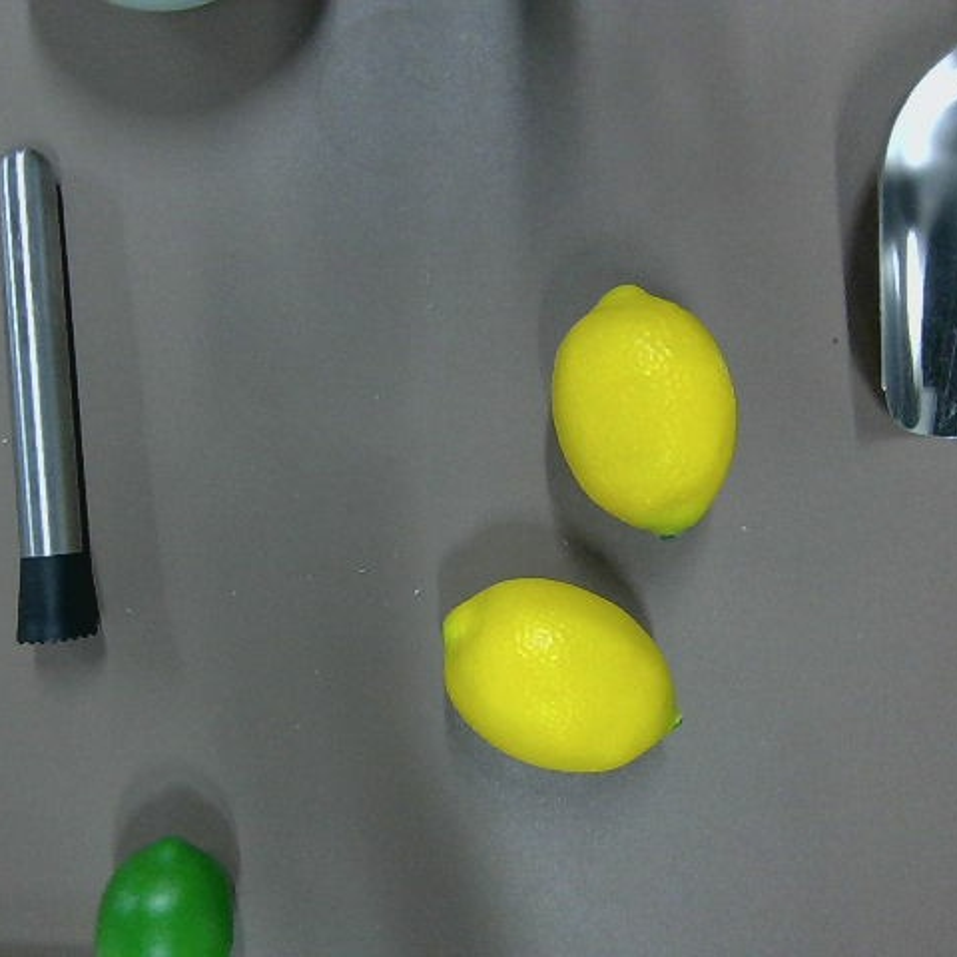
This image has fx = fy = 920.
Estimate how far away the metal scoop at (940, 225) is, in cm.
33.8
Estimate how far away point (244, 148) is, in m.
0.40
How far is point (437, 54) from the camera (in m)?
0.39
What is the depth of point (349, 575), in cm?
38.6
